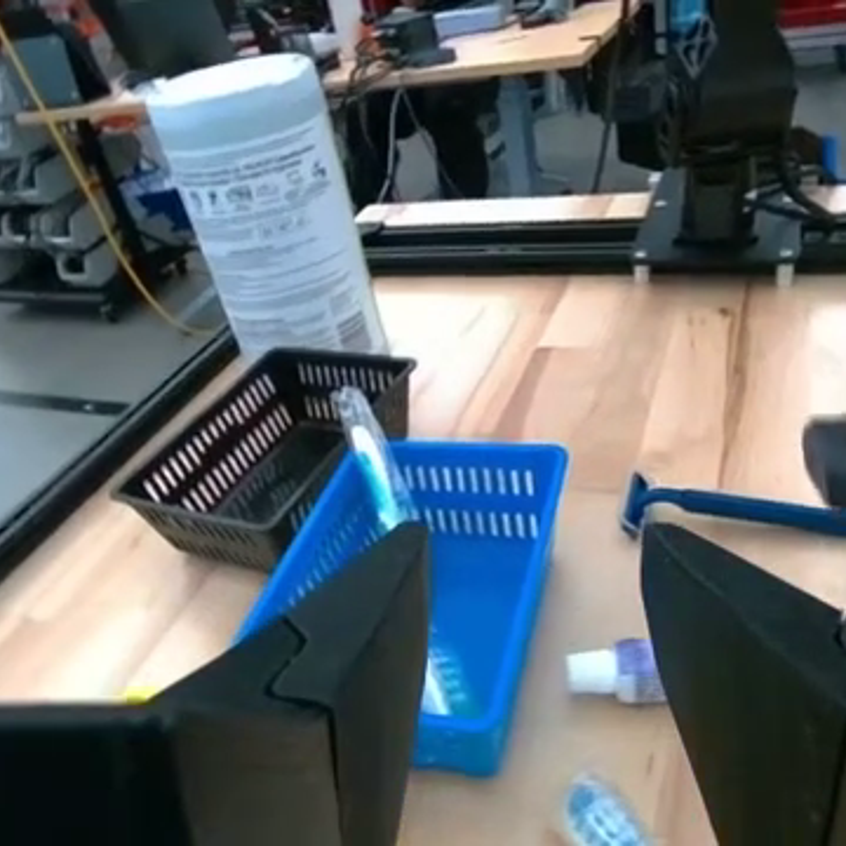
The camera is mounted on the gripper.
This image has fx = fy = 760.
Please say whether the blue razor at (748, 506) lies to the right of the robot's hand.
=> yes
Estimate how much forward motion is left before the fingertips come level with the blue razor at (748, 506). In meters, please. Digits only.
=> 0.243
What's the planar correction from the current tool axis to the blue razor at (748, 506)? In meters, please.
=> right: 0.125, then down: 0.108
